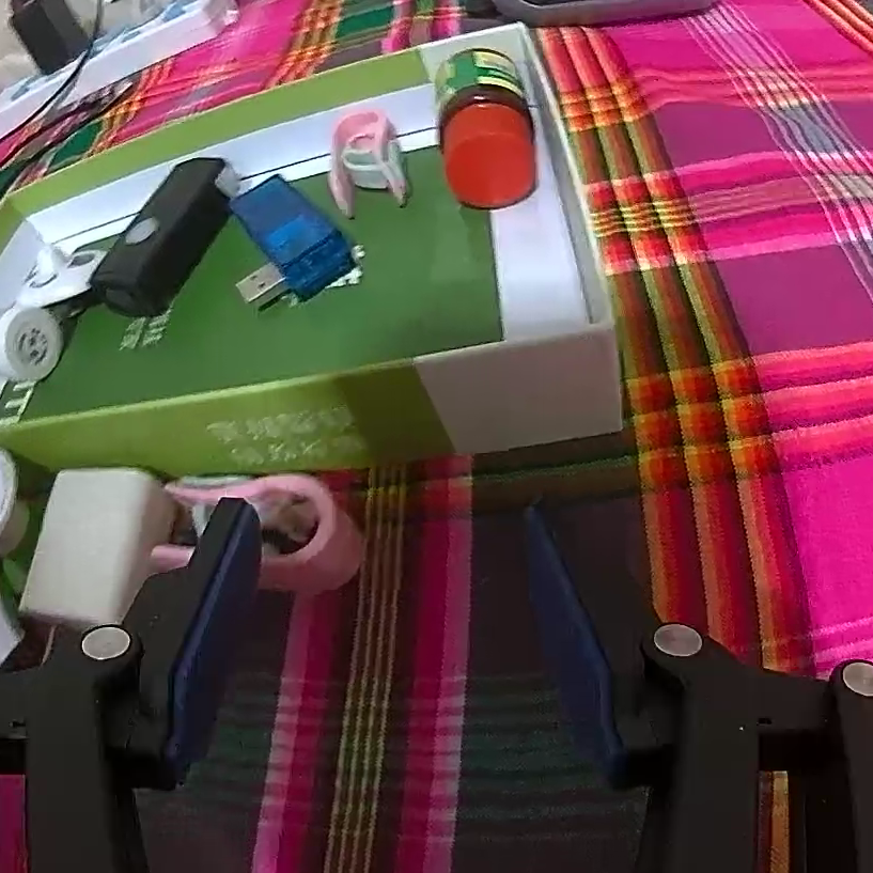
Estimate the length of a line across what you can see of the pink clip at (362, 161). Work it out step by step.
Real span ≈ 2.4 cm
Opposite edges: (329, 170), (400, 152)
Span in pixels = √((400 − 329)² + (170 − 152)²) = 73 px
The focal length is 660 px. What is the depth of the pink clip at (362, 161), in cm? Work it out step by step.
Distance from the camera = focal length × real span / span in pixels = 660 × 2.4 / 73 = 21.7 cm
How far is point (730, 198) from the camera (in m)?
0.169
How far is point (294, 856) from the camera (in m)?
0.098
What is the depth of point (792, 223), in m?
0.155
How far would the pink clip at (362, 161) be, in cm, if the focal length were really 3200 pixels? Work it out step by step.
Distance from the camera = focal length × real span / span in pixels = 3200 × 2.4 / 73 = 105.2 cm
